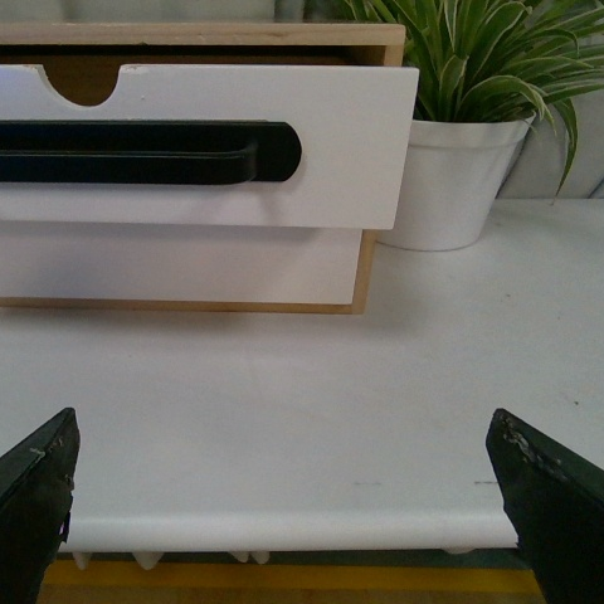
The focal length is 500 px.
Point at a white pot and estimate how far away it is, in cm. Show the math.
Location: (456, 164)
Edge pixels: (434, 250), (470, 124)
Size in pixels = √((470 − 434)² + (250 − 124)²) = 131 px
True size ≈ 13.2 cm
Depth = focal length × true size / size in pixels = 500 × 13.2 / 131 = 50.4 cm
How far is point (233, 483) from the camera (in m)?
0.270
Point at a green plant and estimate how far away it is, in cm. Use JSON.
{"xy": [496, 59], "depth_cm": 43.5}
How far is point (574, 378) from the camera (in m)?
0.347
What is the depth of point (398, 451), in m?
0.290
